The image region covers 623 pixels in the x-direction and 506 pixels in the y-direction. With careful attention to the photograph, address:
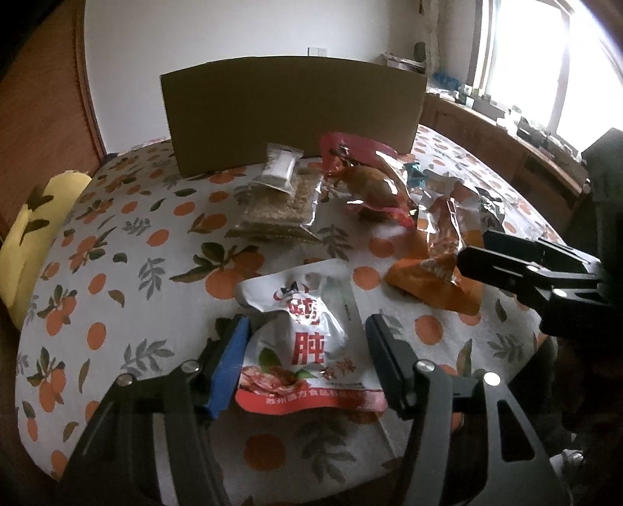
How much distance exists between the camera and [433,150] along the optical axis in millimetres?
339

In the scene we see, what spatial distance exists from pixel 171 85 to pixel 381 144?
216mm

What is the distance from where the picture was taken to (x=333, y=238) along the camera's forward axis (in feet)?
0.586

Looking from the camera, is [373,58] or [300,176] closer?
[300,176]

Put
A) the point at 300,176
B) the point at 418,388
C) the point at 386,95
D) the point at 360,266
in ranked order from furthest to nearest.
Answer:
1. the point at 386,95
2. the point at 300,176
3. the point at 360,266
4. the point at 418,388

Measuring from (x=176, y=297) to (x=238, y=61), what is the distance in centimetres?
20.7

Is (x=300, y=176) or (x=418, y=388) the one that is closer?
(x=418, y=388)

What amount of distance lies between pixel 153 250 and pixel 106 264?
0.051 meters

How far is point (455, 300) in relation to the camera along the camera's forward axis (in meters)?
0.132

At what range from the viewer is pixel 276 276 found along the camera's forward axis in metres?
0.133

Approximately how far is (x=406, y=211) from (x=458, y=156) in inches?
11.47

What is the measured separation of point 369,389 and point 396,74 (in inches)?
11.92

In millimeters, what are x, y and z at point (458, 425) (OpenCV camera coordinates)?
(78, 88, 83)

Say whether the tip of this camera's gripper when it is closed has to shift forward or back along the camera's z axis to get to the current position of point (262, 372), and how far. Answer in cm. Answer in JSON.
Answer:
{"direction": "back", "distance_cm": 3.1}

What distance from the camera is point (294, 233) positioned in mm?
157

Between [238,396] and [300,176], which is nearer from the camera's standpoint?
[238,396]

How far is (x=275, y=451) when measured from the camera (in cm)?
8.2

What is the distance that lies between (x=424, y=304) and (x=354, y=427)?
89 millimetres

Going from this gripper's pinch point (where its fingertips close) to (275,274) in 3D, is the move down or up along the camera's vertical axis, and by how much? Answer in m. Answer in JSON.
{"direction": "up", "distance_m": 0.025}

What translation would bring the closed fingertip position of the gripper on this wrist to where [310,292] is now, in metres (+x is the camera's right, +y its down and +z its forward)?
(0.001, -0.016, 0.001)

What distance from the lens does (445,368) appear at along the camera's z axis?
111 millimetres

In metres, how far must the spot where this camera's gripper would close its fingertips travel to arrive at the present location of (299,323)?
0.020

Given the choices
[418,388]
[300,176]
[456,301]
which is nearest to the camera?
[418,388]

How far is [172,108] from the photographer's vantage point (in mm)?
169

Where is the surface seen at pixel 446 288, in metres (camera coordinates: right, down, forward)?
(0.090, 0.020, 0.138)

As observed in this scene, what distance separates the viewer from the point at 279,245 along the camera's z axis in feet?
0.560

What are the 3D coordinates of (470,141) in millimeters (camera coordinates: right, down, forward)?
(1015, -735, 1115)
